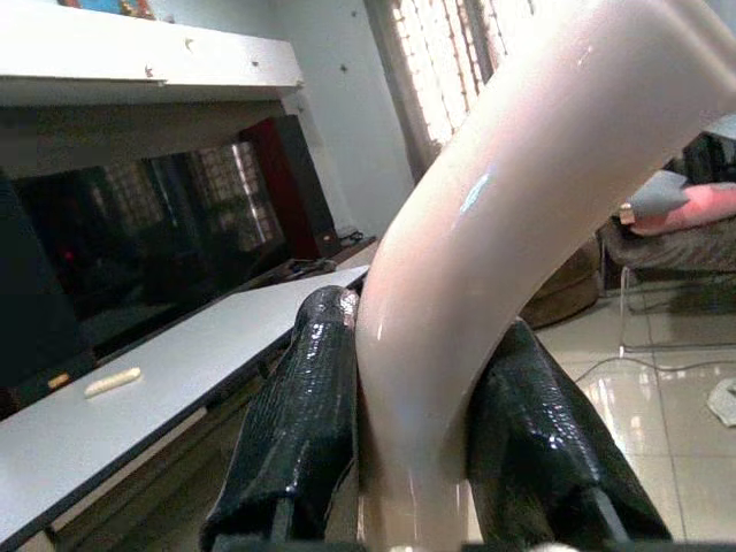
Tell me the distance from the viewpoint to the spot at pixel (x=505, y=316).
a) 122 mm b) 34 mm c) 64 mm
c
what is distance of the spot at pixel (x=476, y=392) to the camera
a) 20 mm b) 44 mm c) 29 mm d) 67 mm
d
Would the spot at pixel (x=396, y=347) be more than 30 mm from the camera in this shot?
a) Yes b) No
a
